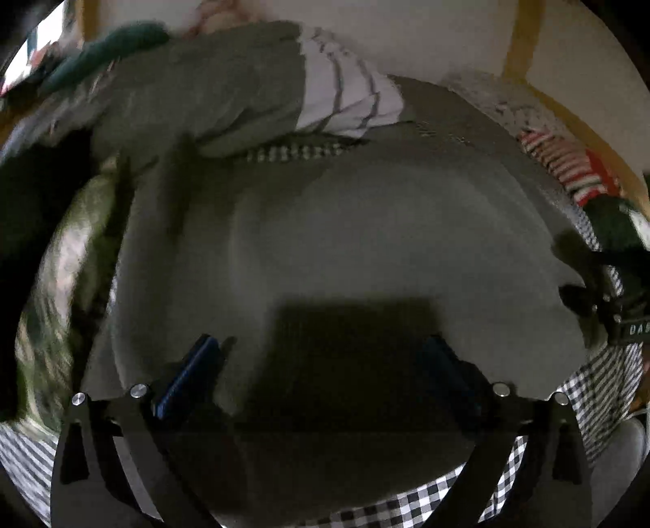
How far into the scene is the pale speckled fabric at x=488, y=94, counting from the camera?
64.7 cm
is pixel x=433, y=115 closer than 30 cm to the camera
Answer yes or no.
No
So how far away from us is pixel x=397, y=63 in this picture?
77.0 cm
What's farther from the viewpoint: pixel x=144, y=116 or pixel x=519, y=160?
Pixel x=519, y=160
